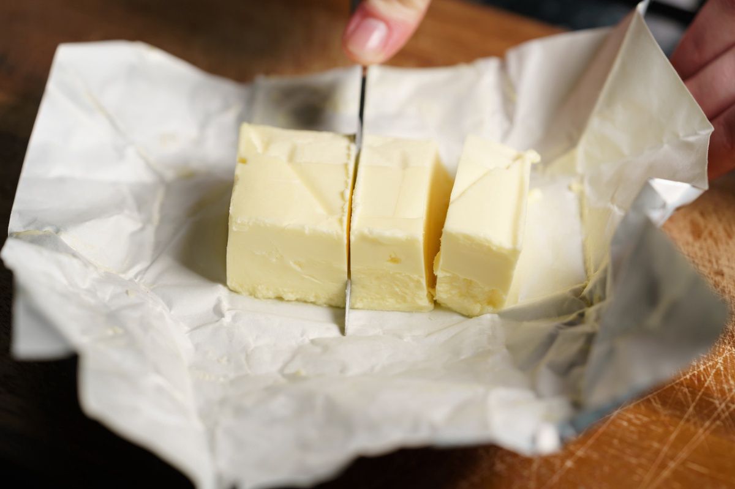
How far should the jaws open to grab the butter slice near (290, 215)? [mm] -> Around 45 millimetres.
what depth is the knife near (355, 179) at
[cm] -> Around 37.9 centimetres.
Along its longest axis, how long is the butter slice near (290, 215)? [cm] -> Around 6.4 centimetres.
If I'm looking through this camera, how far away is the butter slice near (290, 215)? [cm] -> Around 35.8 centimetres.
